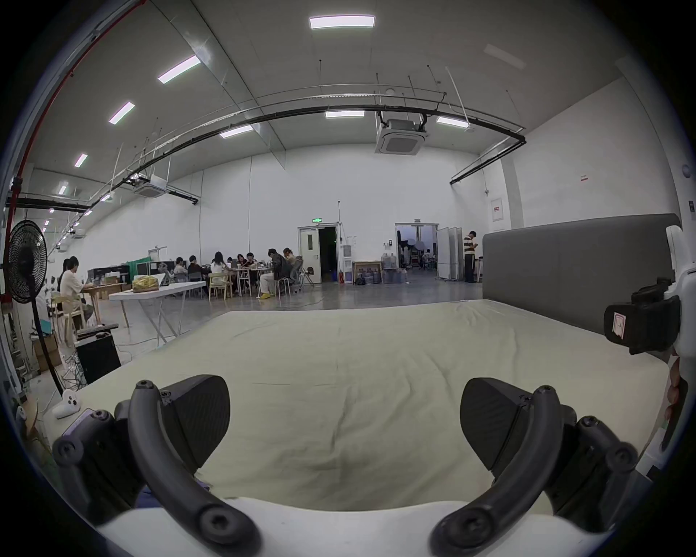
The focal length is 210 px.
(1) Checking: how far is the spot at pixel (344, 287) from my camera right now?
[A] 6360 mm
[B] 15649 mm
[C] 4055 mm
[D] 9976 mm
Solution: A
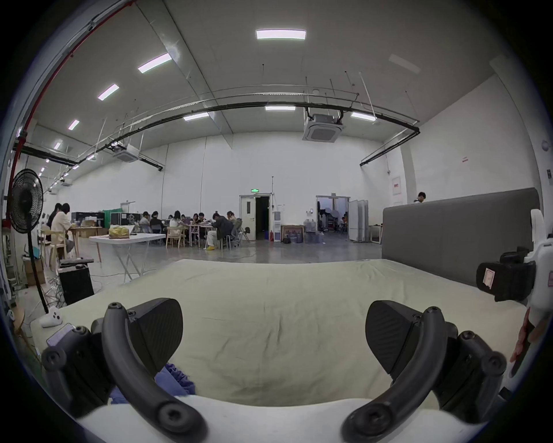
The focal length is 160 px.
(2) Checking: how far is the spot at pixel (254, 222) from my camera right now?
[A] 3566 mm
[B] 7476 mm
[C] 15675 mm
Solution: B
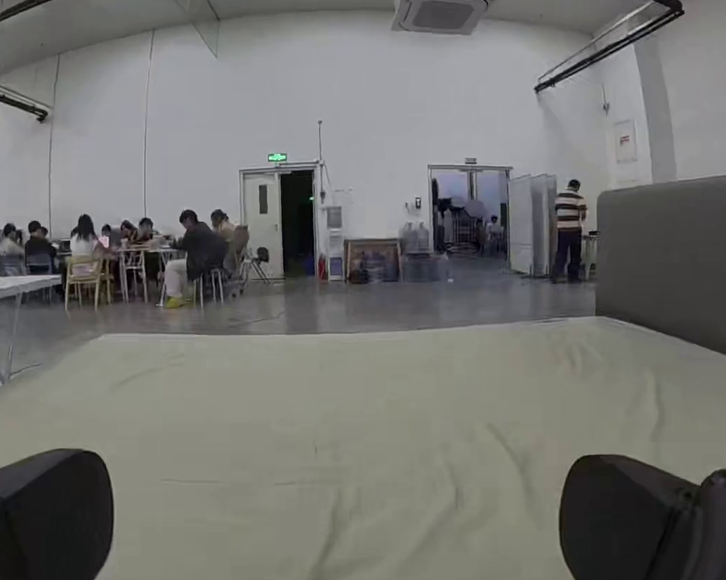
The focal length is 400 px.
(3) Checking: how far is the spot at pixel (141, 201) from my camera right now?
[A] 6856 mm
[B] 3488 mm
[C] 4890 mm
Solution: A
